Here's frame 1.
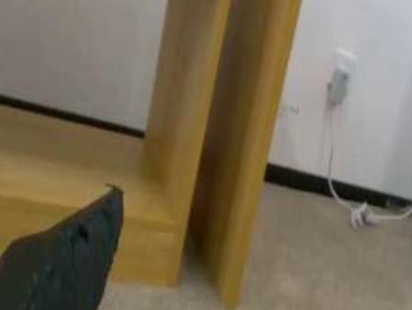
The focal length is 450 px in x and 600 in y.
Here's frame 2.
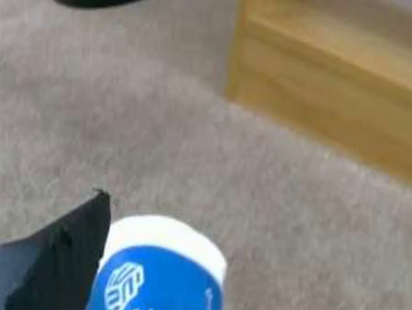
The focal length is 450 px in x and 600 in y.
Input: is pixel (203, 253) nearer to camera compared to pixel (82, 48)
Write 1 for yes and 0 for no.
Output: 1
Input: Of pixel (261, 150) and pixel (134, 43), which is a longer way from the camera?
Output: Pixel (134, 43)
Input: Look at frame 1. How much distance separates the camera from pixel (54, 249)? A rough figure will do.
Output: Around 4in
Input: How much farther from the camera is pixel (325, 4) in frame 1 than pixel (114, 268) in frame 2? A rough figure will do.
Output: 46in
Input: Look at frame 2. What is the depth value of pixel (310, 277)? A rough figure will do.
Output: Around 15in
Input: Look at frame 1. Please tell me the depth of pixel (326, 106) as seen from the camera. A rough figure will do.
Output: Around 60in
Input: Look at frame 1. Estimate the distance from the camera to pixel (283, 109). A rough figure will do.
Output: Around 59in
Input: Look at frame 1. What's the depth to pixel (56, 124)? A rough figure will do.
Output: Around 40in
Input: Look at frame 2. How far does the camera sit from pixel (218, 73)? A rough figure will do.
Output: Around 26in
